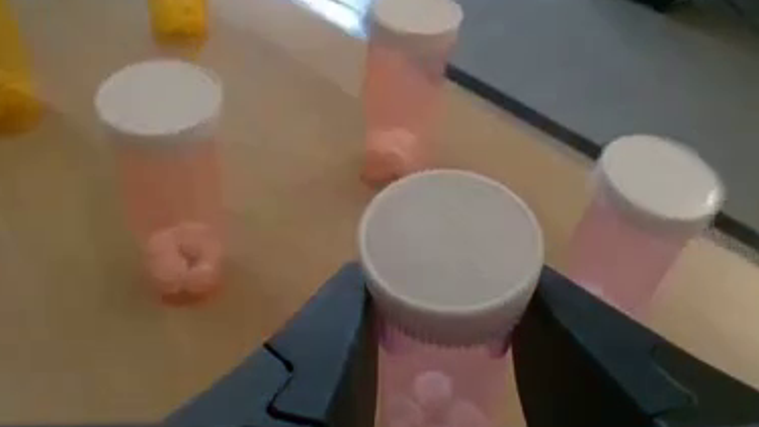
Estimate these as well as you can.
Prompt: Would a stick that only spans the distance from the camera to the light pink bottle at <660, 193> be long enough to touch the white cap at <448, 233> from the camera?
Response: Yes

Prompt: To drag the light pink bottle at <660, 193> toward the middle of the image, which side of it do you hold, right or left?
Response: Left

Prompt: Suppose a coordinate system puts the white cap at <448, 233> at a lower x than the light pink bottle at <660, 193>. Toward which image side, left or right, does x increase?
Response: Right

